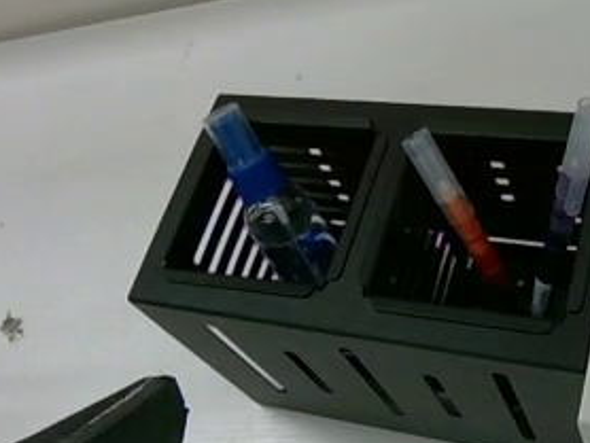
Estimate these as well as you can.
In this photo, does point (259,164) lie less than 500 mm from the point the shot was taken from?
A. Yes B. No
A
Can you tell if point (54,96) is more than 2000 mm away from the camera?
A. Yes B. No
B
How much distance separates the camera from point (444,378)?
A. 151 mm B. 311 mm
B
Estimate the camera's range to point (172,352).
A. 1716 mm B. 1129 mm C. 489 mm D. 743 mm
C
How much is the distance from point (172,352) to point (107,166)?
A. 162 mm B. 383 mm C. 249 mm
A
